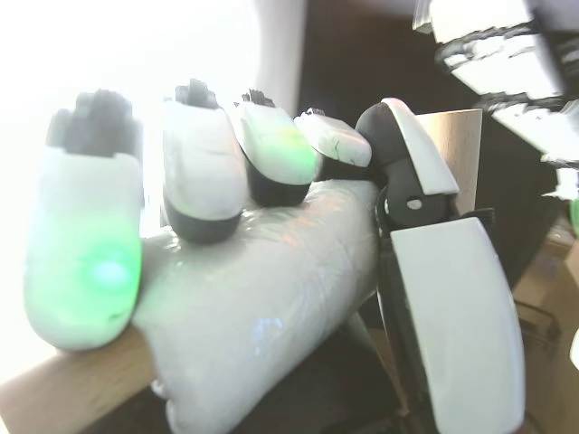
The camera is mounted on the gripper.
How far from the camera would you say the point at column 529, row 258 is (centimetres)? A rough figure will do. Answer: 98 cm
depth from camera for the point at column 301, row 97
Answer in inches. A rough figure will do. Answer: 22 in
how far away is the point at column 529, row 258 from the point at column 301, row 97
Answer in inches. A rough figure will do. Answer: 39 in
